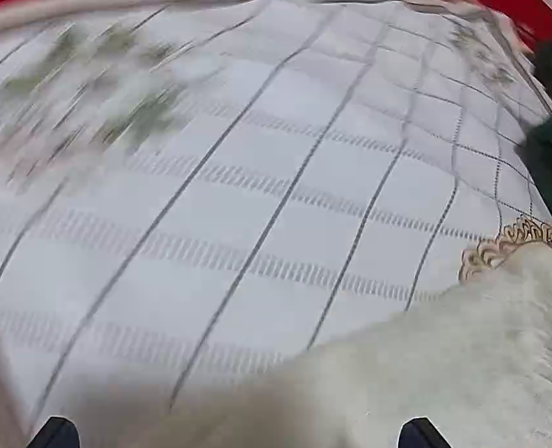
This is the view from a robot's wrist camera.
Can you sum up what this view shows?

A pale cloth with dark lines and a faint floral pattern covers most of the view. A soft, cream-coloured fabric lies in front of it, and two dark tips show at the bottom edge.

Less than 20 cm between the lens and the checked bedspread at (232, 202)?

no

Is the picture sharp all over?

No, parts of it are blurry.

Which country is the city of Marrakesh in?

Morocco

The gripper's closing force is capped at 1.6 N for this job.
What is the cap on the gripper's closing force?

The closing force is capped at 1.6 N.

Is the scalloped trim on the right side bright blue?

No, the scalloped trim is a golden brown colour.

